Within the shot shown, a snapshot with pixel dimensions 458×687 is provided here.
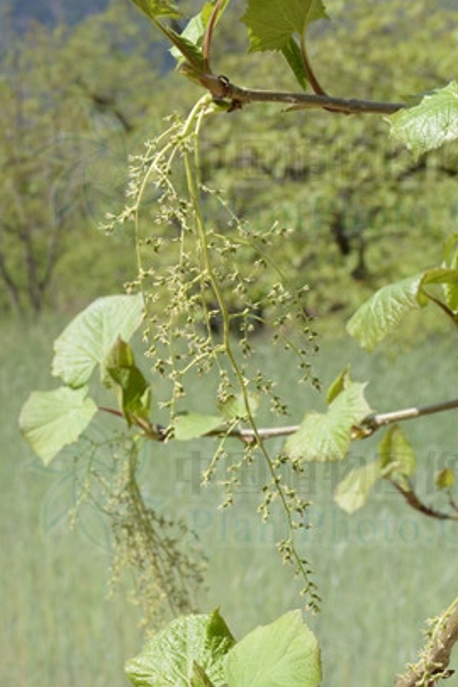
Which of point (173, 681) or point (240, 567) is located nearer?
point (173, 681)

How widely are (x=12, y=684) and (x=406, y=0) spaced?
264 cm

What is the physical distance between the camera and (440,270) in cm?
35

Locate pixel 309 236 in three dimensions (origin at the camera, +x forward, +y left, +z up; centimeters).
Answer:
(325, -24, 32)

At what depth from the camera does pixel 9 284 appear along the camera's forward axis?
4.00 metres

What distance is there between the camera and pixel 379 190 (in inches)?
125

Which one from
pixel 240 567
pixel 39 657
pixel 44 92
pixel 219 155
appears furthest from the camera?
pixel 44 92

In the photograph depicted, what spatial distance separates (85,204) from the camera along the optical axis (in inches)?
147

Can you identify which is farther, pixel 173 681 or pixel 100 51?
pixel 100 51

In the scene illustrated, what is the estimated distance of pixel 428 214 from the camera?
10.6 feet

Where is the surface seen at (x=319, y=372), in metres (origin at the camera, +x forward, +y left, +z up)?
(2.82, -0.23, -0.07)

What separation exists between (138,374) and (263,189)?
120 inches

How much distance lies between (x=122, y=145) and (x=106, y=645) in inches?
68.2

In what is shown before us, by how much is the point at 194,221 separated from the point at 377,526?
1.93 meters

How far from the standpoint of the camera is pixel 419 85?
9.64 ft

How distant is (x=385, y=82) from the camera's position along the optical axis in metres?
3.24

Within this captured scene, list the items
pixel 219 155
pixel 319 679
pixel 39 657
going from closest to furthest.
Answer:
1. pixel 319 679
2. pixel 39 657
3. pixel 219 155

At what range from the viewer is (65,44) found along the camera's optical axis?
4173 mm

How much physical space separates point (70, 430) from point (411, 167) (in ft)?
8.83

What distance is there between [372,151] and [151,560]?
276 centimetres

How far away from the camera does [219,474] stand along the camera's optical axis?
6.41 feet

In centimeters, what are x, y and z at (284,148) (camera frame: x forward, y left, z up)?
(307, -16, 55)
